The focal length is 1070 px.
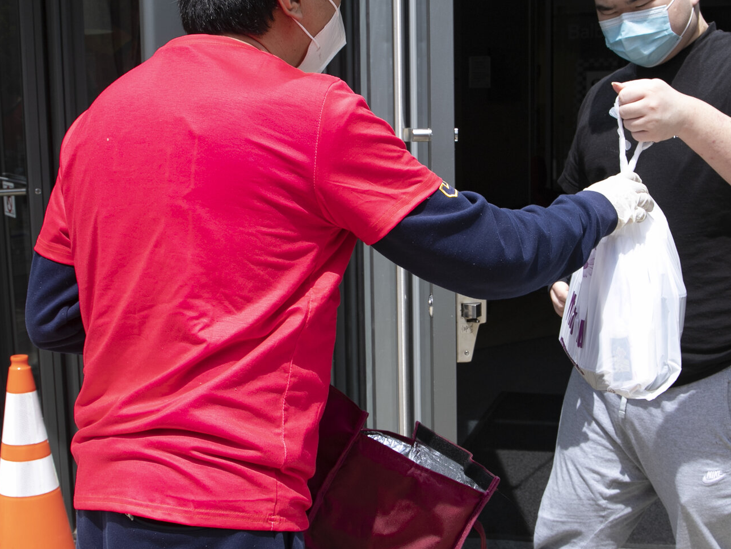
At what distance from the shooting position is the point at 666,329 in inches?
81.6

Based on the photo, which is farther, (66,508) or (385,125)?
(66,508)

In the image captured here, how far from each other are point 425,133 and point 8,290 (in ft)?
7.22

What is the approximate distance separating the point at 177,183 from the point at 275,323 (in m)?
0.22

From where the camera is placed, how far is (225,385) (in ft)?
4.67

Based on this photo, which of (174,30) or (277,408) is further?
(174,30)

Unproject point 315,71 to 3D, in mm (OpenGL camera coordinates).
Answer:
(-78, 318, -1692)

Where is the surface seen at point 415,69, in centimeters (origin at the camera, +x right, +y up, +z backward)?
(11, 43, -223)

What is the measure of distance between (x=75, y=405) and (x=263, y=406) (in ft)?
0.97

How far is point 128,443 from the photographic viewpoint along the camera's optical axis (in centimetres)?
145

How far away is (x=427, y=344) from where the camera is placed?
7.58 ft

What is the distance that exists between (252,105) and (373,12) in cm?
133

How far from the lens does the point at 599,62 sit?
11.0 metres

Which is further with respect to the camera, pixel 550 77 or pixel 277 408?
pixel 550 77

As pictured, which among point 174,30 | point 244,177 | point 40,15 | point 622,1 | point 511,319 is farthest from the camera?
point 511,319

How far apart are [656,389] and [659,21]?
2.56ft

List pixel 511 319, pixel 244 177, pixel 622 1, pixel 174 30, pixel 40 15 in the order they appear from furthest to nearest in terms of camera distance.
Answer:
pixel 511 319 → pixel 40 15 → pixel 622 1 → pixel 174 30 → pixel 244 177

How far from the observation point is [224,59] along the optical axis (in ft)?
4.82

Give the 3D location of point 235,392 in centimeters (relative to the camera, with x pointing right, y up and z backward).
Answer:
(-17, -16, -143)

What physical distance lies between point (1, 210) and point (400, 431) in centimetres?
190

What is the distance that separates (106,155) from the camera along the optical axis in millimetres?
1459

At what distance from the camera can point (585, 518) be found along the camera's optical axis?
2.47 meters

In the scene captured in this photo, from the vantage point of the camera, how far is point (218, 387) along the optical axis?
1421 mm
